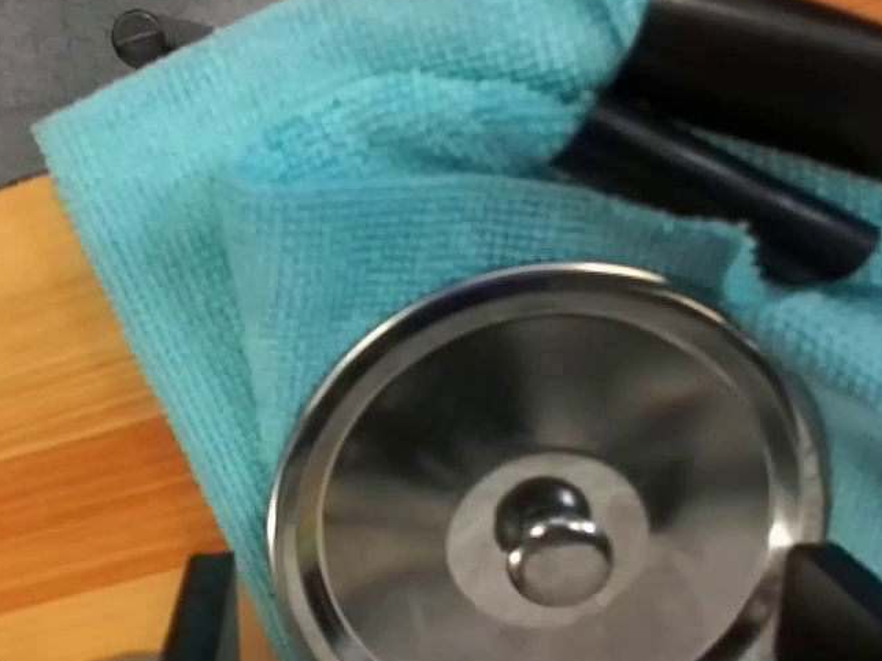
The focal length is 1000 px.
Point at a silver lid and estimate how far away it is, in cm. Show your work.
Pixel: (547, 498)
Edge pixels: (308, 405), (770, 614)
Span in pixels = √((770 - 308)² + (614 - 405)²) = 507 px
Actual span ≈ 8.4 cm
Depth = focal length · actual span / span in pixels = 1000 · 8.4 / 507 = 16.6 cm
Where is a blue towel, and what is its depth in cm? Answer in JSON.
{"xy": [304, 177], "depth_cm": 15.8}
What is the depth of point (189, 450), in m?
0.180
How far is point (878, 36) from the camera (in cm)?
14.2
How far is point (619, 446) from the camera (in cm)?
16.1
